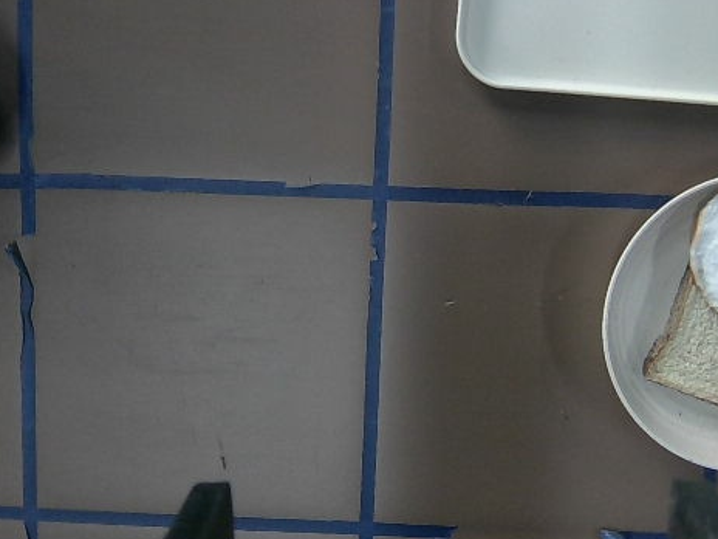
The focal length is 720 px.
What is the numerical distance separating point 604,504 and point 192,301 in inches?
12.65

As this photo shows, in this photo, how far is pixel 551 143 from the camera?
1.557 ft

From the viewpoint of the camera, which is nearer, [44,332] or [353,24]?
[353,24]

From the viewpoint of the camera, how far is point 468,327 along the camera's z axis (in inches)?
19.45

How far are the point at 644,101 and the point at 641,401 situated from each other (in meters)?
0.200

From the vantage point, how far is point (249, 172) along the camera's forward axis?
48.8 centimetres

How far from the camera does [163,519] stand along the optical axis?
20.60 inches

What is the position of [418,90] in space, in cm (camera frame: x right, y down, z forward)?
(4.0, -12.0, 47.5)

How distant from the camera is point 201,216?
0.493 m

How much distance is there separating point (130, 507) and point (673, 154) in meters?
0.450

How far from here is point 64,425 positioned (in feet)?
1.699

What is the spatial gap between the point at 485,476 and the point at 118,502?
261 mm

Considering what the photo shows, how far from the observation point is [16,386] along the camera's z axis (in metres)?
0.516

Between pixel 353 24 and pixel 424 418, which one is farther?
pixel 424 418

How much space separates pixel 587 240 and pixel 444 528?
22.6cm

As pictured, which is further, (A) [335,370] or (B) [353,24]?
(A) [335,370]

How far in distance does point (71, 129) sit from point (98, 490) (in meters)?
0.253

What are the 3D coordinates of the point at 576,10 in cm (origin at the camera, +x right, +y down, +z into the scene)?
(14.3, -17.1, 46.1)

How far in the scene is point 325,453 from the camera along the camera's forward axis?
1.678 feet

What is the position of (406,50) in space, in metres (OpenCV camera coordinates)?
(0.031, -0.146, 0.472)

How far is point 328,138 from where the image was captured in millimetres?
482
